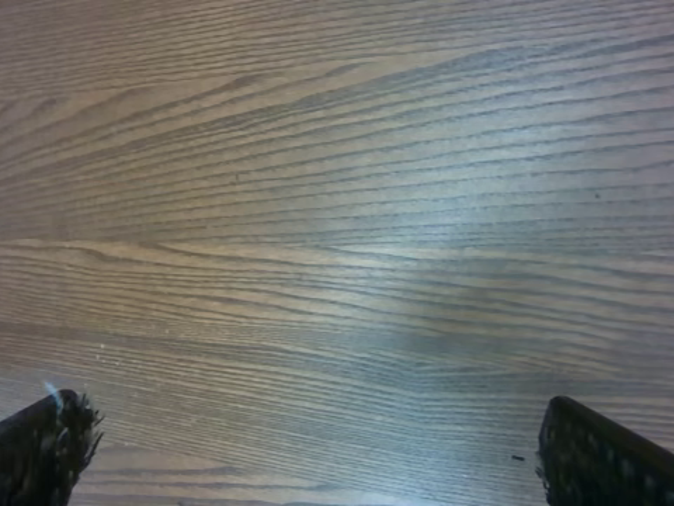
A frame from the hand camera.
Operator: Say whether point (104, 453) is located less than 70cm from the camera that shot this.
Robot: yes
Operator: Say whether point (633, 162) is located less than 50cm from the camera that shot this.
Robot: yes
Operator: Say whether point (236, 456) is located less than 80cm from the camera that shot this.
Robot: yes
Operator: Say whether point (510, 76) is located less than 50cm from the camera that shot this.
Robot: yes
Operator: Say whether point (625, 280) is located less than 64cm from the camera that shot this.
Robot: yes
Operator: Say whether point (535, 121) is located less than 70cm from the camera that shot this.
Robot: yes
